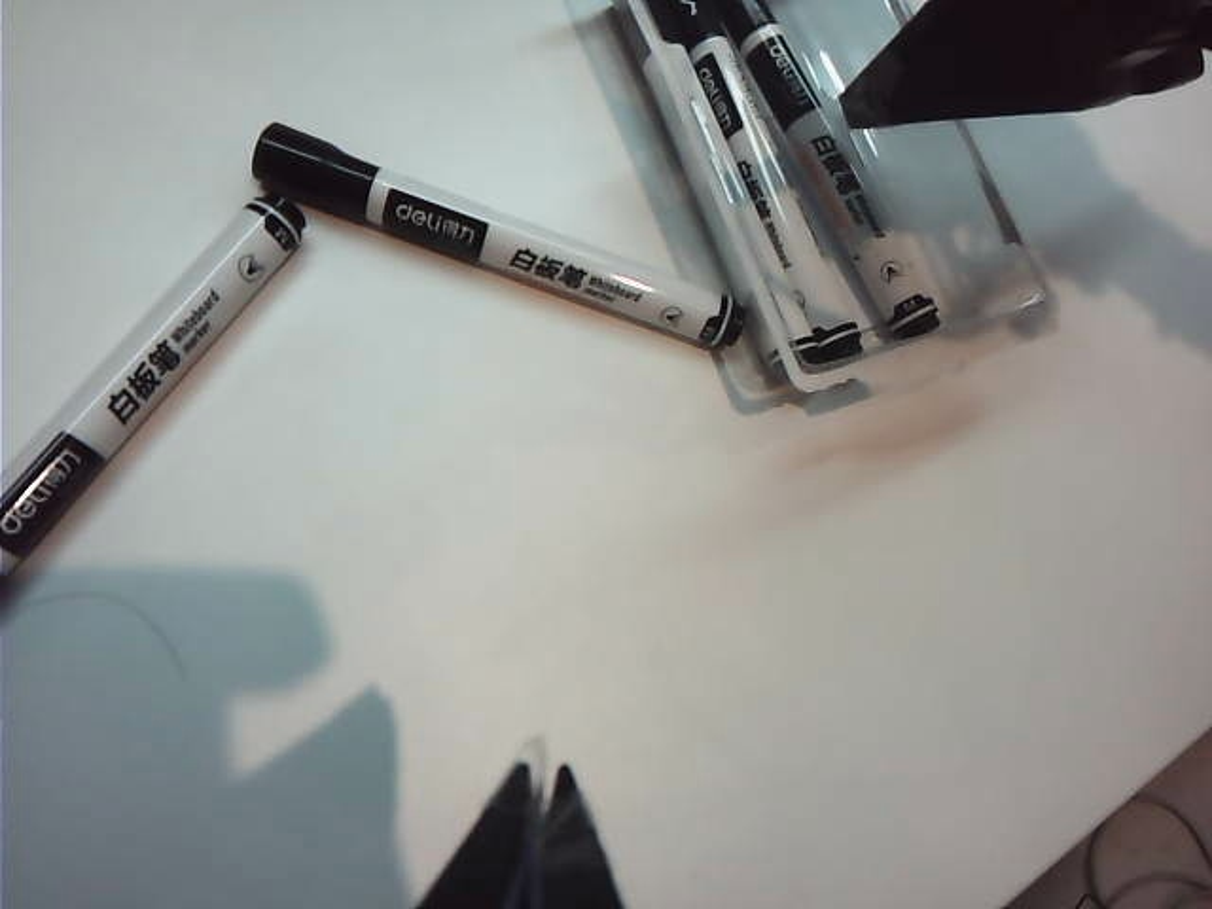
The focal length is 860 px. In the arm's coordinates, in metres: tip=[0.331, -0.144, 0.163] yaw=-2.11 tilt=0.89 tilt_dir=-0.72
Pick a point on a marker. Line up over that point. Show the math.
Marker: pixel (258, 241)
Spot straight below the gripper: (464, 789)
Gap right in the picture ≈ -0.066 m
Gap up in the picture ≈ 0.131 m
Picture right, in the arm's axes = (cos(yaw), sin(yaw)) = (cos(-2.11), sin(-2.11)) = (-0.513, -0.858)
Picture up, in the arm's axes = (-sin(yaw), cos(yaw)) = (0.858, -0.513)
Move = gap right × picture right + gap up × picture up = -0.066 × (-0.513, -0.858) + 0.131 × (0.858, -0.513) = (0.146, -0.011) m
New position = tip + move = (0.331, -0.144) + (0.146, -0.011) = (0.477, -0.155) m
Distance to move = √(0.146² + (-0.011)²) = 0.146 m
Lined up to begin with (within 0.02 m)? 0.146 ≥ 0.02, so no
